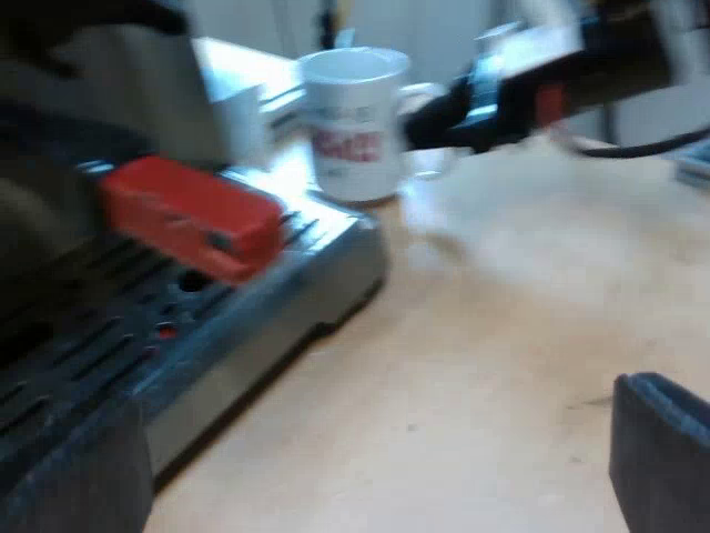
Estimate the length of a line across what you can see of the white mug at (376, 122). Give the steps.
Physical span ≈ 11.8 cm
Edge pixels: (370, 48), (383, 196)
Span in pixels = √((383 − 370)² + (196 − 48)²) = 149 px
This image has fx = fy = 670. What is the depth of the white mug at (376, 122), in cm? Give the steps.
Distance from the camera = focal length × physical span ÷ span in pixels = 670 × 11.8 ÷ 149 = 53.1 cm
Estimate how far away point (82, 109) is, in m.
0.362
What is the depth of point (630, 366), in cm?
39.9
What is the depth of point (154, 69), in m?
0.398
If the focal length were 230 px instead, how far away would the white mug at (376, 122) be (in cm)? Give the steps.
Distance from the camera = focal length × physical span ÷ span in pixels = 230 × 11.8 ÷ 149 = 18.2 cm
